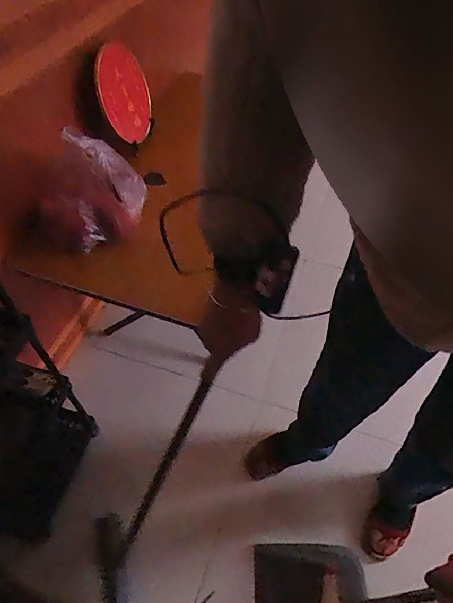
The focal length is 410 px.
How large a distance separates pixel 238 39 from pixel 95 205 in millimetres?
627

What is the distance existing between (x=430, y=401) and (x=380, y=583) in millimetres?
474

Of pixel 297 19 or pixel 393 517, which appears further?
pixel 393 517

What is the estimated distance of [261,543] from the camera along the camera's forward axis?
968mm

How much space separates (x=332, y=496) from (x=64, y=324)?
865mm

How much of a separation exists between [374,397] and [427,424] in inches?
4.81

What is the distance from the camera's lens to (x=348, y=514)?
1004mm

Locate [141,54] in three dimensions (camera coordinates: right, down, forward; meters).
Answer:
(-0.237, -0.690, 1.136)

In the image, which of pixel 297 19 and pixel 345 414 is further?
pixel 345 414

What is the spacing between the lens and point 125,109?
3.481 ft

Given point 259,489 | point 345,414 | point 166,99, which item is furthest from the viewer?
point 166,99

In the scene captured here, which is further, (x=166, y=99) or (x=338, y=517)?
(x=166, y=99)

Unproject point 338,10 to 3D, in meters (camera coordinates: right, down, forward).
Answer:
(0.086, -0.224, 0.313)

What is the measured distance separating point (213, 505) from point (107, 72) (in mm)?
1095

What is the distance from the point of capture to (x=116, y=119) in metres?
1.047

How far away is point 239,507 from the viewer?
1.014m

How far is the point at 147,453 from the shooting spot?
1.199m

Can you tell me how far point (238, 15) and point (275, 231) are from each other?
0.626 feet

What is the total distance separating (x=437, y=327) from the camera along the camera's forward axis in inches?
17.91

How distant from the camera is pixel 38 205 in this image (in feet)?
3.072

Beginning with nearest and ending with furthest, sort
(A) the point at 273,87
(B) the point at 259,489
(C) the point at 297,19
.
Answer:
(C) the point at 297,19, (A) the point at 273,87, (B) the point at 259,489

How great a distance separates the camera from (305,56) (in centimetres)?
33.4

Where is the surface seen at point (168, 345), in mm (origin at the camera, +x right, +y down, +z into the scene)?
(-184, 139, 1292)
